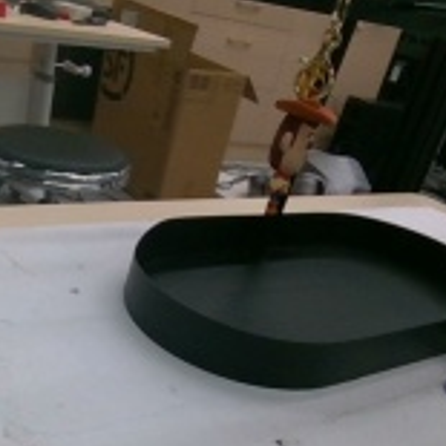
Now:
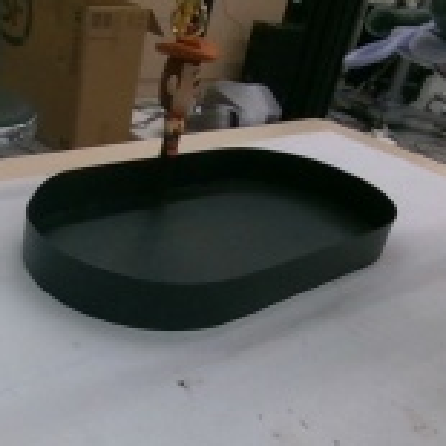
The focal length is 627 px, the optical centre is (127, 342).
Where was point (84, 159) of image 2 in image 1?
[186, 210]
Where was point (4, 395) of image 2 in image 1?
[100, 431]
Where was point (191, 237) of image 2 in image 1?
[290, 296]
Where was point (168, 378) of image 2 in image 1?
[265, 436]
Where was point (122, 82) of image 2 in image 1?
[211, 142]
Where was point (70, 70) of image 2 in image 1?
[163, 127]
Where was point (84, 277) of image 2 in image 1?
[188, 324]
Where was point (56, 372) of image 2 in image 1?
[152, 415]
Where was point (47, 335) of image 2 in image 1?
[145, 376]
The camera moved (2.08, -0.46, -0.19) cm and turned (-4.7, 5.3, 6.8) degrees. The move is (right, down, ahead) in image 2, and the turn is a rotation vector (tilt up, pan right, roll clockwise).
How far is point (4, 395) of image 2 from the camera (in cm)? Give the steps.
Same point in image 1: (100, 431)
Lens distortion: small
With the camera's turn undone = (100, 431) rotated by (4.7, -5.3, -6.8) degrees = (50, 386)
Shift in x = 50 - 4 = 46 px
Pixels from centre = 50 - 127 = -77 px
Depth = (focal length × move right - pixels from centre × move ahead) / shift = (627 × 2.08 - (-77) × (-0.19)) / 46 = (1304.16 - 14.63) / 46 = 1289.53 / 46 = 28.0 cm
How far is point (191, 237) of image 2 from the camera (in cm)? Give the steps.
Same point in image 1: (290, 296)
Lens distortion: small
With the camera's turn undone = (290, 296) rotated by (4.7, -5.3, -6.8) degrees = (221, 230)
Shift in x = 221 - 191 = 30 px
Pixels from centre = 221 - 127 = 94 px
Depth = (focal length × move right - pixels from centre × move ahead) / shift = (627 × 2.08 - 94 × (-0.19)) / 30 = (1304.16 - (-17.86)) / 30 = 1322.02 / 30 = 44.1 cm
